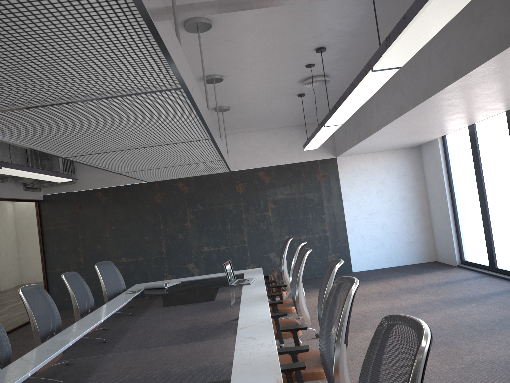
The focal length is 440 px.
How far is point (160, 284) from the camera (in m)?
6.037
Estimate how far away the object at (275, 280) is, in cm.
619.8
